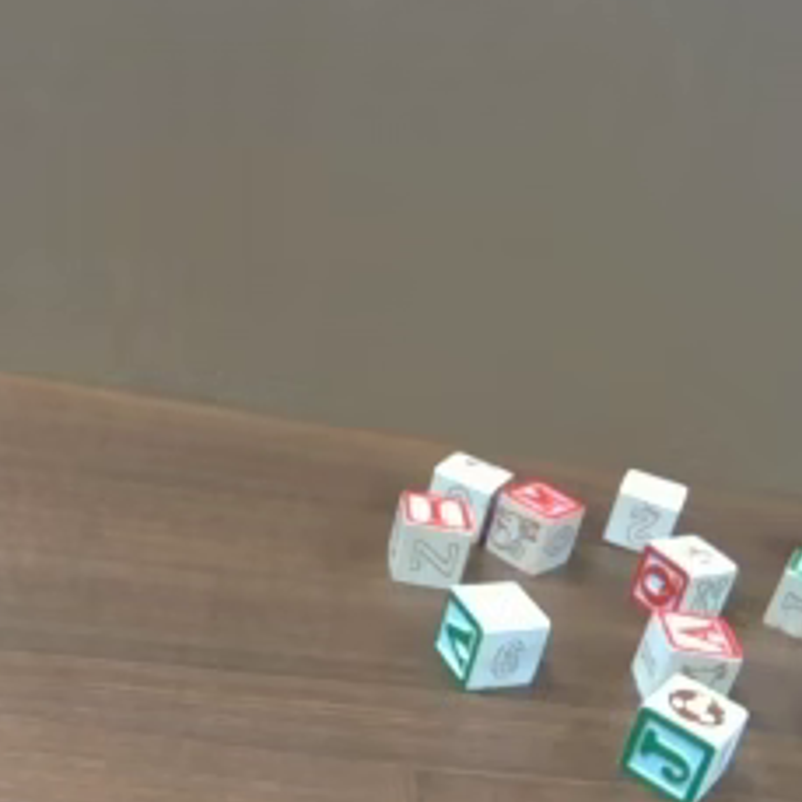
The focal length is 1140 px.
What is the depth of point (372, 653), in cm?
43.1
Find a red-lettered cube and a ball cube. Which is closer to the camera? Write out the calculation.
Red-lettered cube: pixel (534, 516), depth ~ 50.3 cm
Ball cube: pixel (495, 625), depth ~ 41.4 cm
Depths: 41.4 < 50.3
Closer: ball cube
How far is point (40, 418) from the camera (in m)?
0.55
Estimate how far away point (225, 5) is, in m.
0.52
